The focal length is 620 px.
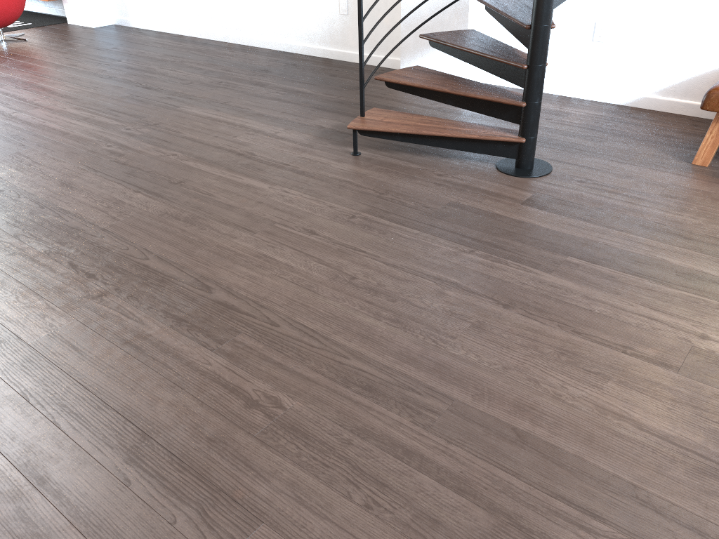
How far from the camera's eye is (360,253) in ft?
8.67

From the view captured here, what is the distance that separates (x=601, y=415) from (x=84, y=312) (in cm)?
181

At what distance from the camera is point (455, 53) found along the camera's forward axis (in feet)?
12.0

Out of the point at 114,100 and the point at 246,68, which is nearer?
the point at 114,100

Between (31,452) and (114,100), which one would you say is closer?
(31,452)

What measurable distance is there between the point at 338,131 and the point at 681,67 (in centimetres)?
227

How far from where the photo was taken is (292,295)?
2.38m

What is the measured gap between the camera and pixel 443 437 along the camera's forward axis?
1.74m

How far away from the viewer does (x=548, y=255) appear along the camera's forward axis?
259cm

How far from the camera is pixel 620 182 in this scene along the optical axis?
321 centimetres

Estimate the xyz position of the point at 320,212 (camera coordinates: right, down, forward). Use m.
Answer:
(-0.19, -0.28, 3.00)

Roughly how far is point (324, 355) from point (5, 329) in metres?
1.17

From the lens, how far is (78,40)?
6.94m

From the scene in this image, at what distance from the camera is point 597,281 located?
2408 millimetres

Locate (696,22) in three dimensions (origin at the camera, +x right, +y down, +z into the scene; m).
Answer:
(2.11, -1.55, 3.90)

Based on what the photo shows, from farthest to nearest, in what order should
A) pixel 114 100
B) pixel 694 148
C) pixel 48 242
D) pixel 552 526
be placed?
pixel 114 100 > pixel 694 148 > pixel 48 242 > pixel 552 526

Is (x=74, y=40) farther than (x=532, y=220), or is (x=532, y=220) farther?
(x=74, y=40)

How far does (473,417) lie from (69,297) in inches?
63.0

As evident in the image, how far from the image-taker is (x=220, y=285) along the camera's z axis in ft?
8.05

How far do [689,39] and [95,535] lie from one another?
4.24m

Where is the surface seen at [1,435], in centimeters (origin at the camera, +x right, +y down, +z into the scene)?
(-102, 48, 178)

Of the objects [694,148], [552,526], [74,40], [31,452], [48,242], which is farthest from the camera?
[74,40]

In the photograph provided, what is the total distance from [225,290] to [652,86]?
3.35 meters
